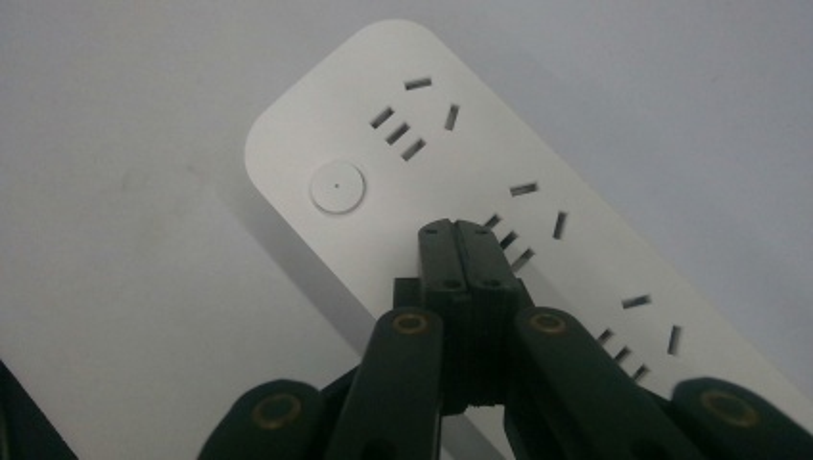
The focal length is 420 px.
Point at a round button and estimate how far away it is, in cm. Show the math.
Position in the image: (336, 183)
Edges: (311, 187), (363, 187)
Apparent size = 363 - 311 = 52 px
Physical size ≈ 1.4 cm
Distance = focal length × physical size / apparent size = 420 × 1.4 / 52 = 11.3 cm
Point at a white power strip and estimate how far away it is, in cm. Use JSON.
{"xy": [390, 148], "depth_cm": 11.4}
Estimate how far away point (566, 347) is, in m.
0.063
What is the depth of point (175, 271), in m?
0.140
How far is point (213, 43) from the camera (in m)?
0.152
